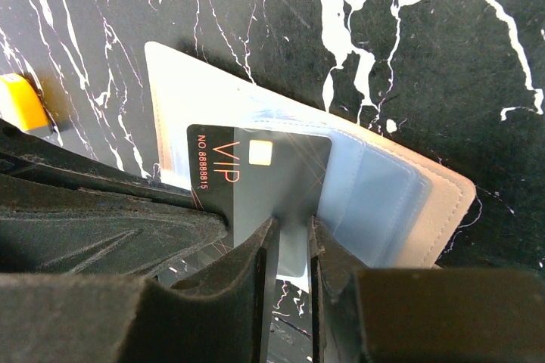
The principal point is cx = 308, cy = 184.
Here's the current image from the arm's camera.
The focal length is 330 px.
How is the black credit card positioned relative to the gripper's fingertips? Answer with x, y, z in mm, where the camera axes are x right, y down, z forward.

(-13, -24, -13)

